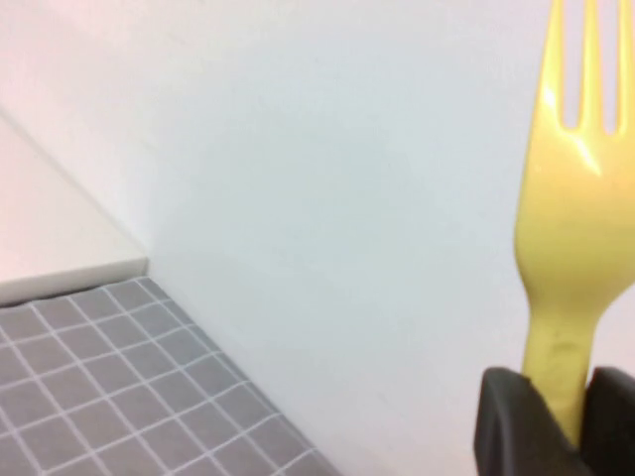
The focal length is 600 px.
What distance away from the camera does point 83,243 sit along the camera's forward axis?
2.251 ft

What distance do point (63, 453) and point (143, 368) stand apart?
0.391 ft

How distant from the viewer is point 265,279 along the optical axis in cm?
56.1

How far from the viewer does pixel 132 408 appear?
0.533 metres

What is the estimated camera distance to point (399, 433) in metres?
0.482

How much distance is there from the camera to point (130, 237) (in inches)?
28.49

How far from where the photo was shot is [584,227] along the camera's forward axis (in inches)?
4.38

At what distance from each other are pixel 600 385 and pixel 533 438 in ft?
0.097

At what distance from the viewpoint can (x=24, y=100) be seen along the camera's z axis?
85.8 cm

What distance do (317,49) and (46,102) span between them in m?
0.495

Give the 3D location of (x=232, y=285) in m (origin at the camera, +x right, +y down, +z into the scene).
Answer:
(-0.083, 0.035, 0.597)

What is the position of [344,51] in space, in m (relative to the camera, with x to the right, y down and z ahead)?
(0.022, -0.150, 0.455)

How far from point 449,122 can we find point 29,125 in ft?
2.217

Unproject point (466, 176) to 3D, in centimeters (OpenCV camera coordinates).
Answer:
(10.1, -5.0, 40.5)

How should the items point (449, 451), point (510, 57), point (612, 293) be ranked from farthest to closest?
point (449, 451), point (510, 57), point (612, 293)

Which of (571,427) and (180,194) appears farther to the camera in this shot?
(180,194)

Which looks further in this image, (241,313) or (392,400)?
(241,313)

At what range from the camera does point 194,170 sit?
61.0 cm

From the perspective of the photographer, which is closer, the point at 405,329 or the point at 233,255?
the point at 405,329

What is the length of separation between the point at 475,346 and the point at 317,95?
22.8 centimetres

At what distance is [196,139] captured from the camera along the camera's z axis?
0.599 metres

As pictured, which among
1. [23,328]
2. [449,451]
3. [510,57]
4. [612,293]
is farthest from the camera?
[23,328]

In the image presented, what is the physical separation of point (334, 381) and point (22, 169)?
20.79 inches
